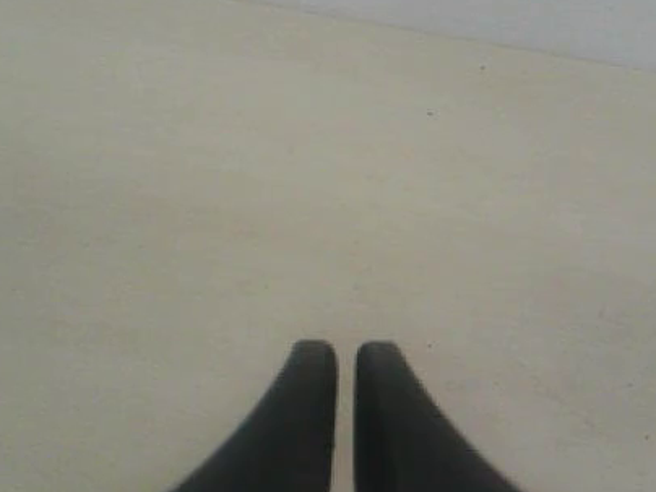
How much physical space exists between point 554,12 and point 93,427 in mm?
492

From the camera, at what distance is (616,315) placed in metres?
0.412

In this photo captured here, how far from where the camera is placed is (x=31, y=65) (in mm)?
539

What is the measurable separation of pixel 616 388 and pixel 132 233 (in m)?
0.251

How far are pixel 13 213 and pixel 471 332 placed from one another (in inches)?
9.50

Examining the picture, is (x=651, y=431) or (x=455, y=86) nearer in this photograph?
(x=651, y=431)

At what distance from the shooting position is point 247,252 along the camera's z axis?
41.6 centimetres

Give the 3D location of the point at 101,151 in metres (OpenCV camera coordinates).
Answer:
(-0.132, -0.055, 0.471)

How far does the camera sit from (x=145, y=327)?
0.369 metres

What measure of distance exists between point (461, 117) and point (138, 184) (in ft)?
0.760

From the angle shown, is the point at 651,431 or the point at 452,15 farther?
the point at 452,15

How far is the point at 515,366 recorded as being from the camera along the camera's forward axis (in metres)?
0.376

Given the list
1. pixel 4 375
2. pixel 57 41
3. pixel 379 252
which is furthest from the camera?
pixel 57 41

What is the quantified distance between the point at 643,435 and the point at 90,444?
0.768 feet

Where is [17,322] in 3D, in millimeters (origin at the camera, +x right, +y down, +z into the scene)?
(-137, 33, 364)

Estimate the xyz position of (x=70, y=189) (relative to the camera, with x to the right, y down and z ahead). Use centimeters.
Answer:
(-14.0, -3.1, 44.1)

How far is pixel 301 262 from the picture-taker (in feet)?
1.359

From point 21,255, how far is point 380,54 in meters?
0.329

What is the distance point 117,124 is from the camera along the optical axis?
496 mm

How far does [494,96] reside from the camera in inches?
23.03

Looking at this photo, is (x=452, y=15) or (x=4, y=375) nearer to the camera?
(x=4, y=375)

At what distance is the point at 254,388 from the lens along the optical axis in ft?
1.141

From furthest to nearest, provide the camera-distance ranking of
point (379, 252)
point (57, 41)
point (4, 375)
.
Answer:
1. point (57, 41)
2. point (379, 252)
3. point (4, 375)
